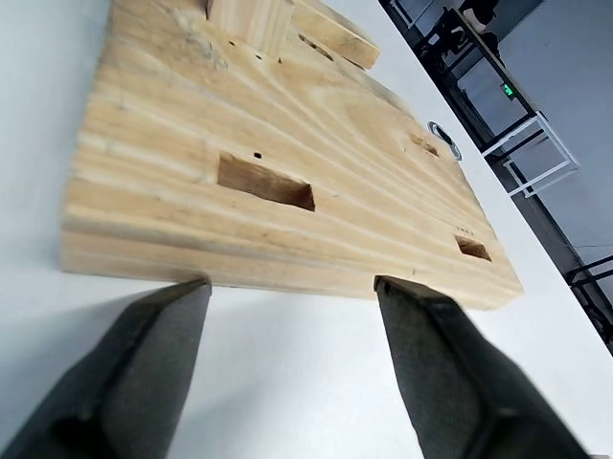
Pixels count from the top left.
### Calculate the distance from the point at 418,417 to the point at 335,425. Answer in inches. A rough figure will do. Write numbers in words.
Two inches

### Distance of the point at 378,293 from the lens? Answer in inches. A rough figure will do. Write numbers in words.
Four inches

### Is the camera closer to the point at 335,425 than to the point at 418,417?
No

